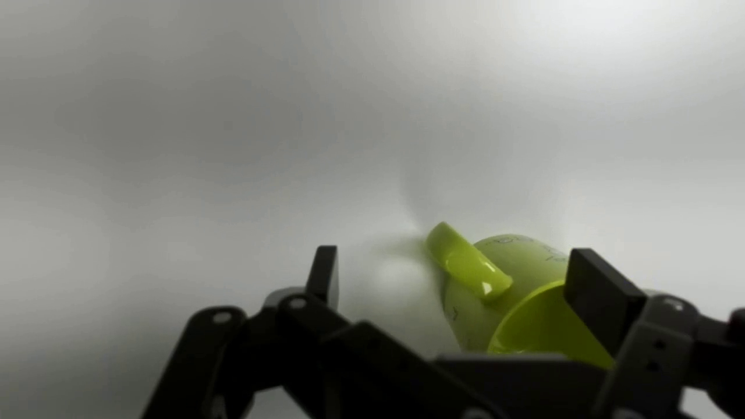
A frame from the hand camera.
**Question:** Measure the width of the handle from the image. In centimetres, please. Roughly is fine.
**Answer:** about 2 centimetres

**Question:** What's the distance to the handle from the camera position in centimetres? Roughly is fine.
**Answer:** about 22 centimetres

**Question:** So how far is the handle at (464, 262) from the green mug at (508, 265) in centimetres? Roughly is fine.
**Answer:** about 3 centimetres

